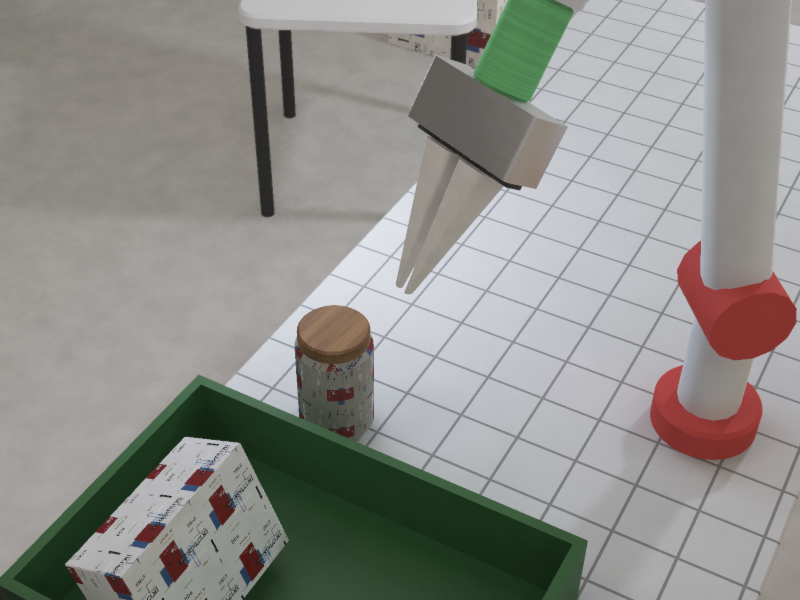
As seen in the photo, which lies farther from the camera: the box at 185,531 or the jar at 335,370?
the jar
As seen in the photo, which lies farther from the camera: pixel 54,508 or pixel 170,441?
pixel 54,508
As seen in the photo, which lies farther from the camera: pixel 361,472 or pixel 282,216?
pixel 282,216
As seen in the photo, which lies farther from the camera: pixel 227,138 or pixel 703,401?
pixel 227,138
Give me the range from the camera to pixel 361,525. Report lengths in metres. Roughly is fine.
1.04 metres
